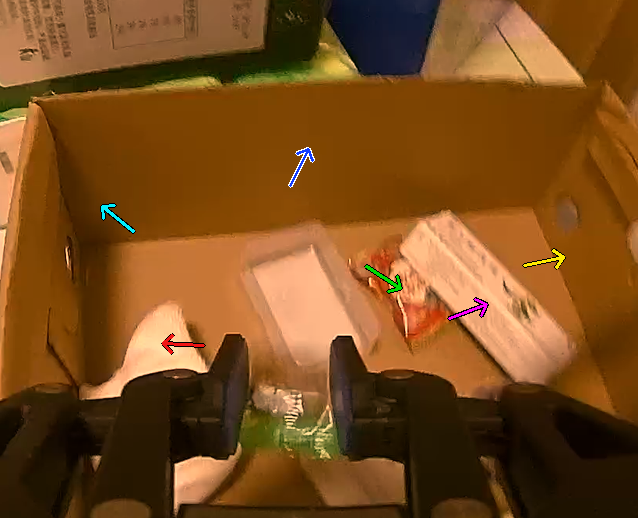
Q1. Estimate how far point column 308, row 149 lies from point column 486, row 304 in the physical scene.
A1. The distance is about 5.6 inches.

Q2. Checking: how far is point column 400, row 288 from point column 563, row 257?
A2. Somewhere around 5.1 inches.

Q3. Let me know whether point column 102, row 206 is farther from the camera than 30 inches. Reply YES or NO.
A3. NO

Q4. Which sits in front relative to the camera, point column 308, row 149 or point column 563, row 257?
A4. Point column 308, row 149, I think.

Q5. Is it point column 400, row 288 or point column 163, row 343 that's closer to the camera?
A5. The nearer one is point column 163, row 343.

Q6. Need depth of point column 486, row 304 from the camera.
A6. That's 13.6 inches.

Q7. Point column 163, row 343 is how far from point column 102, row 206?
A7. About 3.8 inches.

